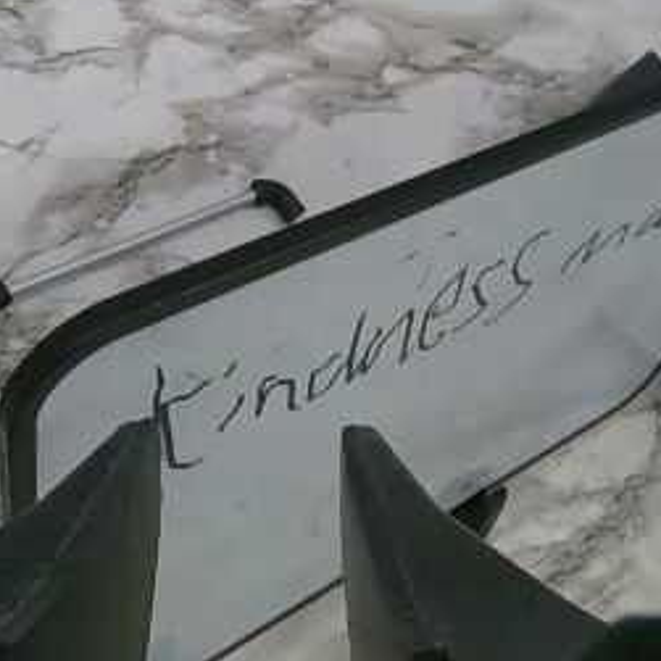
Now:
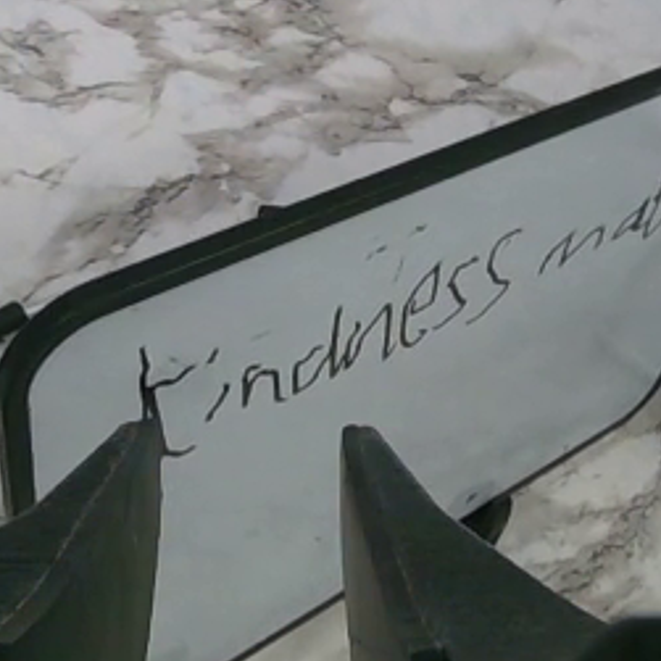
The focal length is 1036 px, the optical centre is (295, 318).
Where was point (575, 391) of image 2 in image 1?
[575, 375]
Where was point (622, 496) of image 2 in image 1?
[616, 476]
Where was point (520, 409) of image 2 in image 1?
[520, 396]
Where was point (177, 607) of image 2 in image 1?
[168, 606]
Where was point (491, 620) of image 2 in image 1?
on the gripper
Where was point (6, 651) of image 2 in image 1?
on the gripper
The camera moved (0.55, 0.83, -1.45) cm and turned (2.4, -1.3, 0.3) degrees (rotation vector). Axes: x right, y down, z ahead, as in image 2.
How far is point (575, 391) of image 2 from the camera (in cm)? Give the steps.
Same point in image 1: (575, 375)
Lens distortion: small
With the camera's turn undone = (575, 375) rotated by (-2.4, 1.3, -0.3) degrees = (602, 418)
Shift in x = 602 − 575 = 27 px
Pixels from centre = 602 − 295 = 307 px
Depth = (focal length × move right − pixels from centre × move ahead) / shift = (1036 × 0.55 − 307 × (-1.45)) / 27 = (569.8 − (-445.15)) / 27 = 1014.95 / 27 = 37.6 cm
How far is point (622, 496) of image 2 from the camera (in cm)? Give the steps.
Same point in image 1: (616, 476)
Lens distortion: small
With the camera's turn undone = (616, 476) rotated by (-2.4, 1.3, -0.3) degrees = (645, 520)
Shift in y = 520 − 496 = 24 px
Pixels from centre = 520 − 318 = 202 px
Depth = (focal length × move down − pixels from centre × move ahead) / shift = (1036 × 0.83 − 202 × (-1.45)) / 24 = (859.88 − (-292.9)) / 24 = 1152.78 / 24 = 48.0 cm
